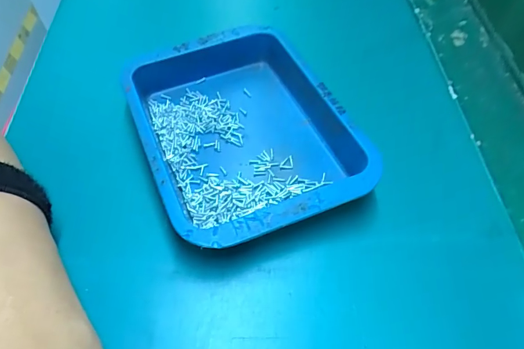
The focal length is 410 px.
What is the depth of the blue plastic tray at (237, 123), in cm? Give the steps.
Edge pixels: (170, 223), (374, 146)
Real size ≈ 13.7 cm
Size in pixels = √((374 - 170)² + (223 - 146)²) = 218 px
Depth = focal length × real size / size in pixels = 410 × 13.7 / 218 = 25.8 cm
